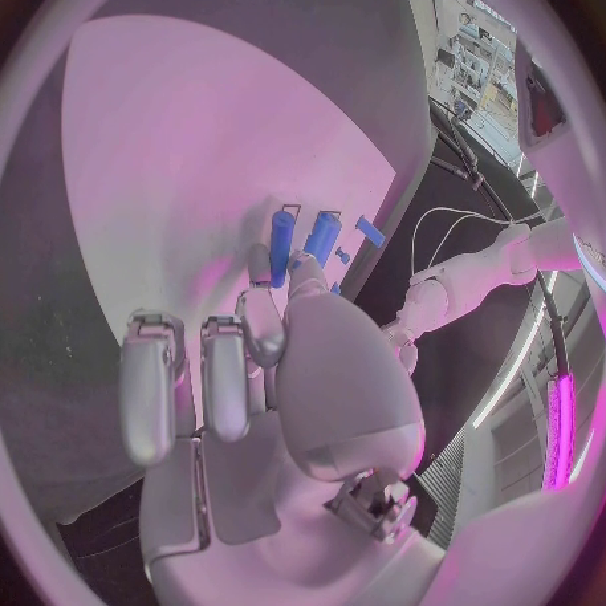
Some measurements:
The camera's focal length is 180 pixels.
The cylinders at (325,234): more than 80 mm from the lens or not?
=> Yes.
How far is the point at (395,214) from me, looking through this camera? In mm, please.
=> Approximately 471 mm.
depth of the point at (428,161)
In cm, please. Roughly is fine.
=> Approximately 46 cm.
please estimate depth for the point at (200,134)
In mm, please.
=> Approximately 58 mm.
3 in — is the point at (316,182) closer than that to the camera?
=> No.
